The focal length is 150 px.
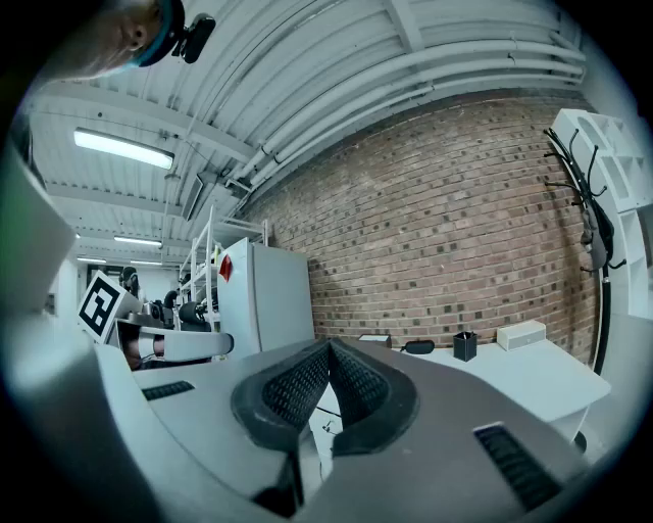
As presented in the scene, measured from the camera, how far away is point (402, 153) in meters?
0.940

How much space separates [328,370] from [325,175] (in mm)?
1494

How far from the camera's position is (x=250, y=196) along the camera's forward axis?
2.051 meters

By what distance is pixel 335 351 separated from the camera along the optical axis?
97mm

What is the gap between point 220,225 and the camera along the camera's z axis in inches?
50.19

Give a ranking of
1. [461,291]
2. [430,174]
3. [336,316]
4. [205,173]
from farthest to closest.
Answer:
[205,173], [336,316], [430,174], [461,291]

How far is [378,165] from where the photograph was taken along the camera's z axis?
104.3cm

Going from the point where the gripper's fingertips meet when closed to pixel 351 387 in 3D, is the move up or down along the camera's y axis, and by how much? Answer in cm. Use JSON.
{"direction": "down", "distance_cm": 2.4}

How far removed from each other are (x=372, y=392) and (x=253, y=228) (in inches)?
70.81

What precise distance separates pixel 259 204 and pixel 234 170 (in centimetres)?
54.8

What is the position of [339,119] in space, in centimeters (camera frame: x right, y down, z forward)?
(7.9, -117.5, 99.7)

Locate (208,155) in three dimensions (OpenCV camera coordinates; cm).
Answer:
(-150.0, -131.7, 139.1)

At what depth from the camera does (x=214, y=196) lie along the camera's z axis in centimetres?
170.0

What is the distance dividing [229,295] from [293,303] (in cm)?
43.5

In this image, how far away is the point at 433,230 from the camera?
82.4cm

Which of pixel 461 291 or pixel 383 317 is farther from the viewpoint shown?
pixel 383 317

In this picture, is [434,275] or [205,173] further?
[205,173]

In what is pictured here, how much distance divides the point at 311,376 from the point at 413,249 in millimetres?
973

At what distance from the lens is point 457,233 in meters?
0.745

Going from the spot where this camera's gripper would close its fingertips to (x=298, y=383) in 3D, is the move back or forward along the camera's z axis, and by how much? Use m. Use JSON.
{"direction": "back", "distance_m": 0.034}

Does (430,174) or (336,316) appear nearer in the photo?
(430,174)

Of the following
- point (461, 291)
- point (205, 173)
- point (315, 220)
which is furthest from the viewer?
point (205, 173)

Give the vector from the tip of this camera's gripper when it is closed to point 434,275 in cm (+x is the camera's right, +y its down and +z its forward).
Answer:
(62.5, 2.6, 70.1)

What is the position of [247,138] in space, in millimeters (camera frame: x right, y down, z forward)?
(-939, -1413, 1359)

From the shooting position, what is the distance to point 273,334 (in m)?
0.853

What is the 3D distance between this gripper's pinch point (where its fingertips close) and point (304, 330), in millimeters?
1082

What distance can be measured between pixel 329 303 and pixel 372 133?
1495 millimetres
